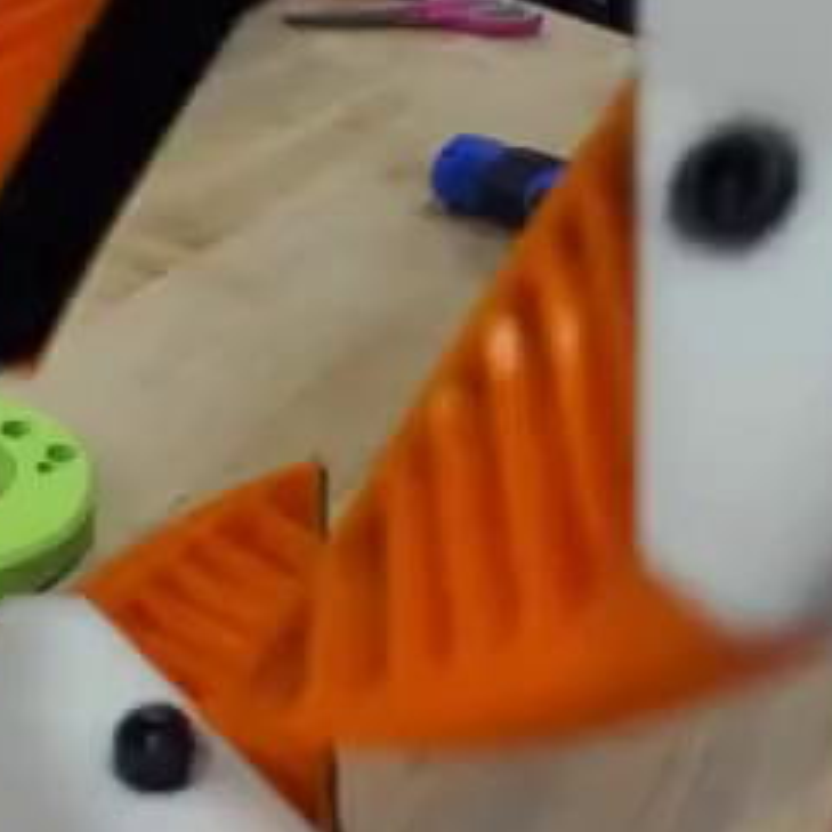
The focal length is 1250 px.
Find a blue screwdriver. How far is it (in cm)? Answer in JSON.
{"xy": [494, 172], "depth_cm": 62.7}
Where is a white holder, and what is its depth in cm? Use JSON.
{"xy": [97, 830], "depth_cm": 11.3}
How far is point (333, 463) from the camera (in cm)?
46.4
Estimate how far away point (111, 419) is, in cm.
46.2
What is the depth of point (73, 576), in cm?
39.4
